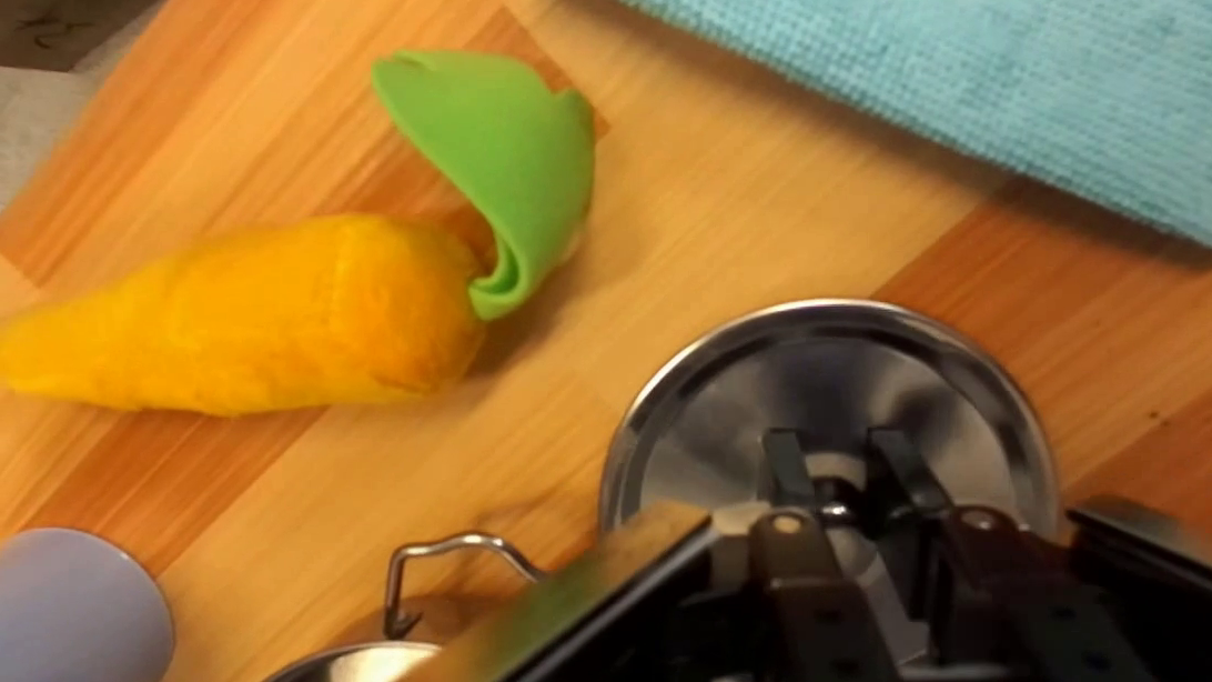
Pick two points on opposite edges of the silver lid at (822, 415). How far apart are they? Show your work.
Real span ≈ 8.6 cm
Opposite edges: (626, 413), (1036, 418)
Apparent span = √((1036 - 626)² + (418 - 413)²) = 410 px
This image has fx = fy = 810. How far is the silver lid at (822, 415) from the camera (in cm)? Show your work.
Distance from the camera = focal length × real span / apparent span = 810 × 8.6 / 410 = 17.0 cm
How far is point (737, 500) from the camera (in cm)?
18.2
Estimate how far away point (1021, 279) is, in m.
0.17
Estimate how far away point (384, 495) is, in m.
0.19
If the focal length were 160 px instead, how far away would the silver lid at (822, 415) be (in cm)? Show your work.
Distance from the camera = focal length × real span / apparent span = 160 × 8.6 / 410 = 3.4 cm
